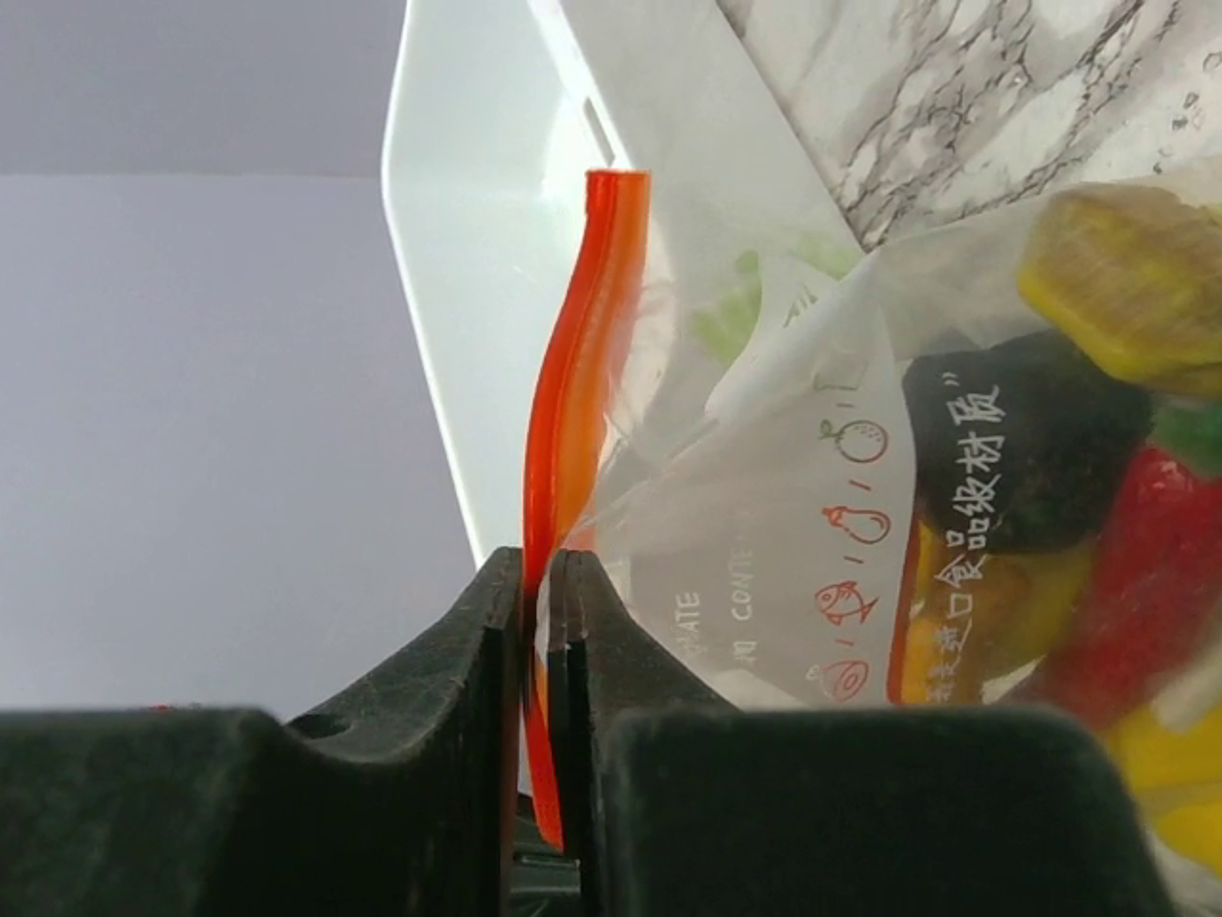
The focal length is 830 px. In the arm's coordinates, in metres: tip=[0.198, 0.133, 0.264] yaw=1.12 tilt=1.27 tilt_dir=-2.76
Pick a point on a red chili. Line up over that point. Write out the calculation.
Red chili: pixel (1184, 514)
Where the gripper would land: (851, 525)
Offset right in the picture: about 0.019 m
Offset up in the picture: about -0.002 m
Picture right, in the arm's axes = (cos(yaw), sin(yaw)) = (cos(1.12), sin(1.12)) = (0.436, 0.900)
Picture up, in the arm's axes = (-sin(yaw), cos(yaw)) = (-0.900, 0.436)
Move = offset right * picture right + offset up * picture up = 0.019 * (0.436, 0.900) + (-0.002) * (-0.900, 0.436) = (0.010, 0.016) m
Goal = tip + move = (0.198, 0.133) + (0.010, 0.016) = (0.208, 0.149) m
Length of the move = sqrt(0.010^2 + 0.016^2) = 0.019 m
Lined up already (within 0.02 m)? 0.019 < 0.02, so yes
